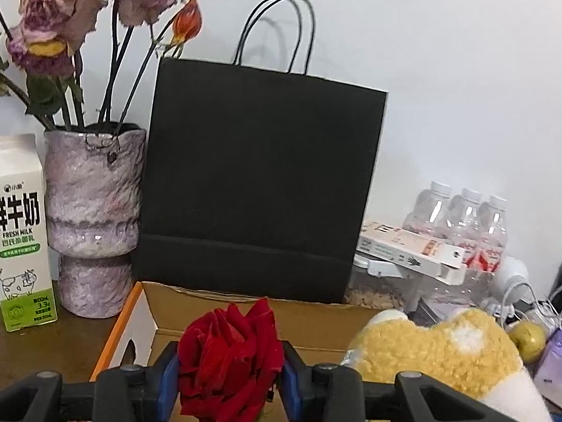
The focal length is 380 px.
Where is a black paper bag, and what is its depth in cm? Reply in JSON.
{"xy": [261, 162], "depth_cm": 39.9}
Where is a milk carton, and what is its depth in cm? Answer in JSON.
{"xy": [10, 162], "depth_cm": 35.9}
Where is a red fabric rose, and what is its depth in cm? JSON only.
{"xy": [230, 355], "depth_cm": 12.3}
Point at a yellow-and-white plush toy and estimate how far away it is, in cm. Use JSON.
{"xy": [467, 353], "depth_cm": 15.1}
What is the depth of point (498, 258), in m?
0.51
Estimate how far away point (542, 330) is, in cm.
43.5
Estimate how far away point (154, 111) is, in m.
0.38
